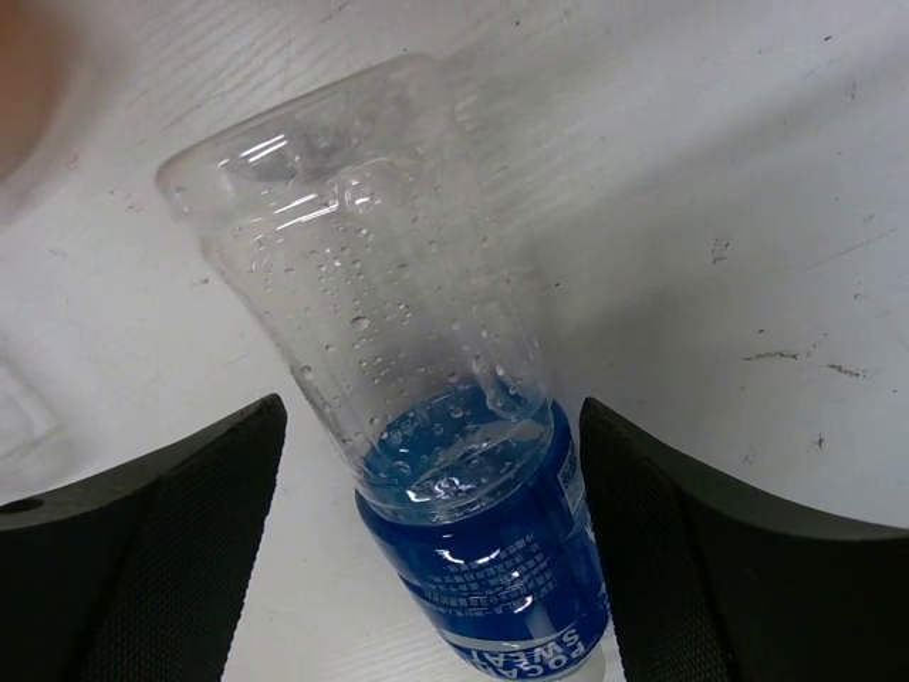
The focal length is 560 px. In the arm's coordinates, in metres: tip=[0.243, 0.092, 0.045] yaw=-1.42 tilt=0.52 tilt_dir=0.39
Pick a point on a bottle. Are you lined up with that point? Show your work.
Bottle: at (335, 209)
Going straight down, the gripper lands at: (433, 405)
Gap right in the image ≈ -0.034 m
Gap up in the image ≈ 0.048 m
Image right, in the arm's axes = (cos(yaw), sin(yaw)) = (cos(-1.42), sin(-1.42)) = (0.150, -0.989)
Image up, in the arm's axes = (-sin(yaw), cos(yaw)) = (0.989, 0.150)
Move = gap right × image right + gap up × image up = -0.034 × (0.150, -0.989) + 0.048 × (0.989, 0.150) = (0.042, 0.041) m
New position = tip + move = (0.243, 0.092) + (0.042, 0.041) = (0.285, 0.133) m
Length of the move = √(0.042² + 0.041²) = 0.059 m
Lined up (within 0.02 m)? 0.059 ≥ 0.02, so no
